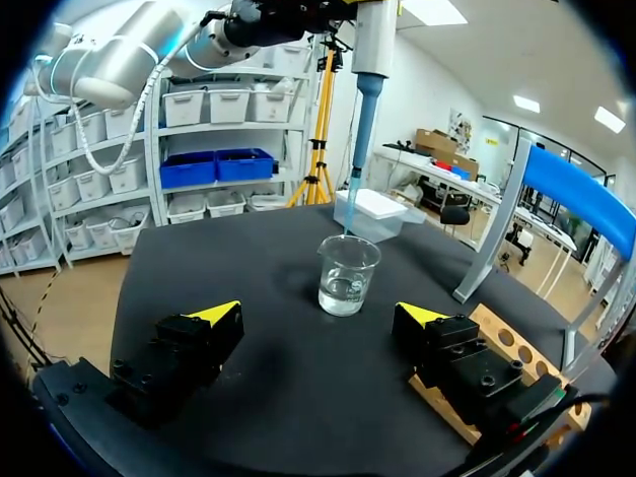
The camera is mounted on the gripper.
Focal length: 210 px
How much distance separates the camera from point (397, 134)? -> about 2.67m
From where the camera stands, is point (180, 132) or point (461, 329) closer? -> point (461, 329)
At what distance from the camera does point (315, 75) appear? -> about 1.29m
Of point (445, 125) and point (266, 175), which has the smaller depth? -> point (266, 175)
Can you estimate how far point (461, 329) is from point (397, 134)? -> about 3.21m
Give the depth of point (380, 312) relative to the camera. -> about 0.26m
